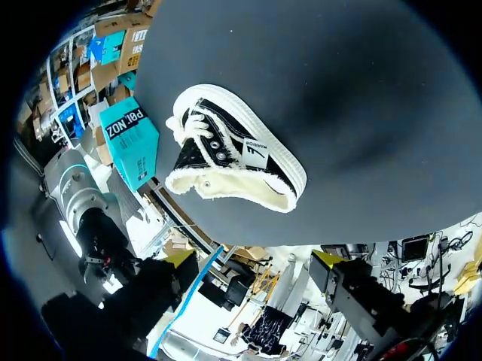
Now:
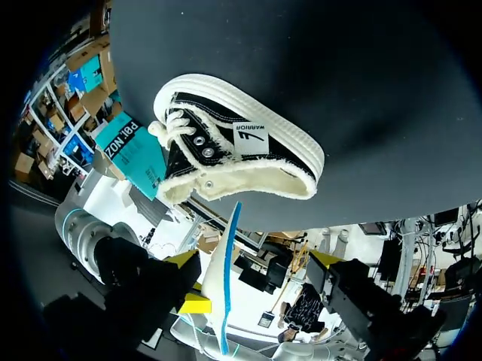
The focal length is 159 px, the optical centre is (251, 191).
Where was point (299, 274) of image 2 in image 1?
[259, 296]
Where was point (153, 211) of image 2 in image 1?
[126, 205]
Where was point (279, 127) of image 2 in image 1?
[277, 150]
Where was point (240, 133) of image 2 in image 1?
[248, 147]
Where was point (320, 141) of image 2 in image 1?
[306, 167]
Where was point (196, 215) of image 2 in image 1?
[169, 218]
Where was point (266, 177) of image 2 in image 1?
[257, 188]
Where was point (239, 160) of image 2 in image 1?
[244, 168]
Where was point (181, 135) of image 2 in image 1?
[200, 136]
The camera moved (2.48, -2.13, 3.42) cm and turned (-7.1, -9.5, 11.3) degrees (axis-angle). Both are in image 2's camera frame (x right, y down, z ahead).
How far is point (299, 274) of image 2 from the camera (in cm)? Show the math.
Match in image 1: (259, 296)
Lens distortion: too large to triangulate
Estimated depth ~ 316.0 cm
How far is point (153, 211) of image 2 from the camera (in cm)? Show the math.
Match in image 1: (126, 205)
Lens distortion: too large to triangulate
Estimated depth ~ 264.5 cm
